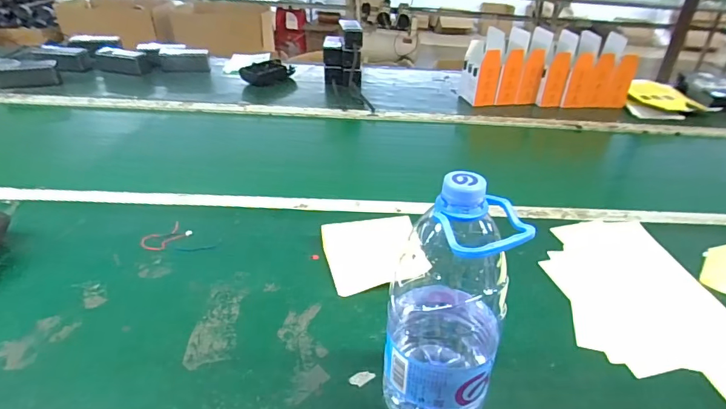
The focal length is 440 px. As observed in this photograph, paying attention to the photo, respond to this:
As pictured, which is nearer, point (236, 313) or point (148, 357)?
point (148, 357)

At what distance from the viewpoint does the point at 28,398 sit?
0.460 meters

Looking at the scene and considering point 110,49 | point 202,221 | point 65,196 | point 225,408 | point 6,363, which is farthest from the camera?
point 110,49

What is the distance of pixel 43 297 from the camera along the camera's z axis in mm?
576

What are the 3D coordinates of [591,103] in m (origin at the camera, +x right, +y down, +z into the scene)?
(0.646, -0.285, 1.218)

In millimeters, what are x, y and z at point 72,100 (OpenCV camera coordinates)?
(-719, -258, 1177)

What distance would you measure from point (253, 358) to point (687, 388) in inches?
18.54

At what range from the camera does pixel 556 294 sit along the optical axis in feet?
1.906

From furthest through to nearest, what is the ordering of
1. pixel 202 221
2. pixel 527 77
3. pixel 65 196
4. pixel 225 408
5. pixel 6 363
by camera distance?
pixel 527 77 → pixel 65 196 → pixel 202 221 → pixel 6 363 → pixel 225 408

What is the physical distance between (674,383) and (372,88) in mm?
1092

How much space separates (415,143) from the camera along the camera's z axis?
1401mm

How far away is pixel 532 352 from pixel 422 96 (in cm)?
90.7

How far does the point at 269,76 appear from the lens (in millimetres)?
1343

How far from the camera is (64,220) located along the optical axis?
729 millimetres

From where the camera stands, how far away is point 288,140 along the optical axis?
1.408 m

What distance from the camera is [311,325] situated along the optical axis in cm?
53.5

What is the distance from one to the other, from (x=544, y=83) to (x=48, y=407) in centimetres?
120.0

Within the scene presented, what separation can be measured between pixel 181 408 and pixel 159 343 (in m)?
0.093

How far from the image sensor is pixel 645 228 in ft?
2.307

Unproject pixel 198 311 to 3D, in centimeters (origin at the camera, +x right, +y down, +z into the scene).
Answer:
(-19.8, 13.0, 55.1)

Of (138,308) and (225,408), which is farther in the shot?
(138,308)

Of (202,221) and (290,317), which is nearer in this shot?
(290,317)

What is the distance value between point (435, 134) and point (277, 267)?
87.8 centimetres
